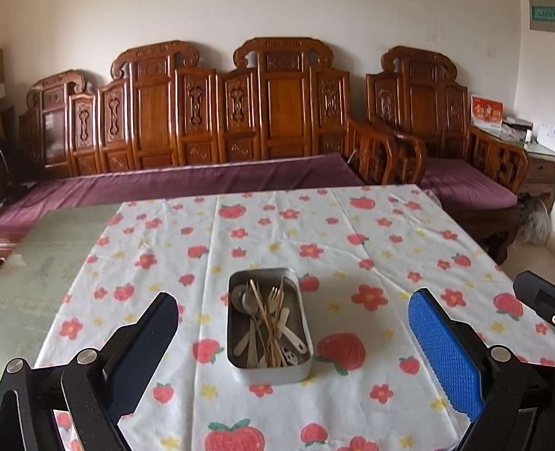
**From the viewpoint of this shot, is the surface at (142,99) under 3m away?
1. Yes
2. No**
1. Yes

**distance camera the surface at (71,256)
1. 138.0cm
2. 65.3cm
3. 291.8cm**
2. 65.3cm

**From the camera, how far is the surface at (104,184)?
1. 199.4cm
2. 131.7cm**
2. 131.7cm

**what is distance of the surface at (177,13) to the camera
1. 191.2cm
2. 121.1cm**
2. 121.1cm

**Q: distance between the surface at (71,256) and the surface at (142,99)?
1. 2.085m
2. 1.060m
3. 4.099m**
2. 1.060m

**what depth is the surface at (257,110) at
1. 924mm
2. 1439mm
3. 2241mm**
2. 1439mm

